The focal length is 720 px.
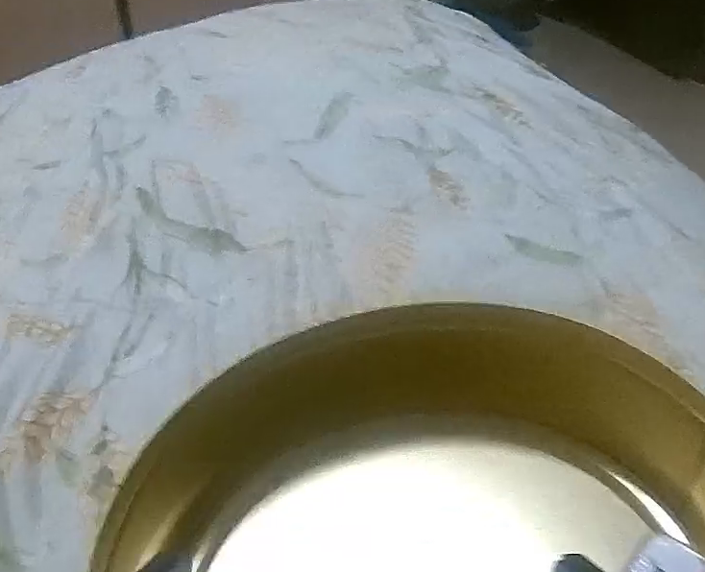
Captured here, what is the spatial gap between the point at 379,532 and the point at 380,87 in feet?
1.627

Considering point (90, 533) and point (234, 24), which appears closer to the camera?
point (90, 533)

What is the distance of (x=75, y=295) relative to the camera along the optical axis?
1.617 ft

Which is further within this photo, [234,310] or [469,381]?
[234,310]

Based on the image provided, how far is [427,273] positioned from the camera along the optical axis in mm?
507

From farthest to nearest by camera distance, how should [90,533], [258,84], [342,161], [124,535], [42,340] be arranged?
[258,84]
[342,161]
[42,340]
[90,533]
[124,535]

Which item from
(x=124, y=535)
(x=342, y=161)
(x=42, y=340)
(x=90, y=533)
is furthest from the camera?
(x=342, y=161)

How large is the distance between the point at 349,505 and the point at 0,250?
0.383 metres

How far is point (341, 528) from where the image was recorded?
0.345 m

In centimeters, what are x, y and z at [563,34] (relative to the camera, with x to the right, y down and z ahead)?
(86.9, -108.9, 281.8)

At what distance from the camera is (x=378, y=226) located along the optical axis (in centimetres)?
53.5

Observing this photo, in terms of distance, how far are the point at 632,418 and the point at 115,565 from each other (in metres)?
0.252

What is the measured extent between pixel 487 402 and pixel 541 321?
6.1 cm

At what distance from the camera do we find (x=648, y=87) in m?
2.335

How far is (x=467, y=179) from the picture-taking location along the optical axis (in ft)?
1.884

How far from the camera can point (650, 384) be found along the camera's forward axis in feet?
1.040

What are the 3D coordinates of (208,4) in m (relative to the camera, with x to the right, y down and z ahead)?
(-0.449, -0.896, 2.109)

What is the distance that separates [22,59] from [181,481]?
199.8 centimetres

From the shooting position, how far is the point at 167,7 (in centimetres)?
205.6

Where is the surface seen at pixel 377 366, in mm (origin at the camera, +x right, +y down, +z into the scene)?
(13, 40, 359)

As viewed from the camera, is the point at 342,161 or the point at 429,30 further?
the point at 429,30

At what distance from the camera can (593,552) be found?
31.9 centimetres

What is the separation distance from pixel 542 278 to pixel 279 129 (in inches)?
11.63
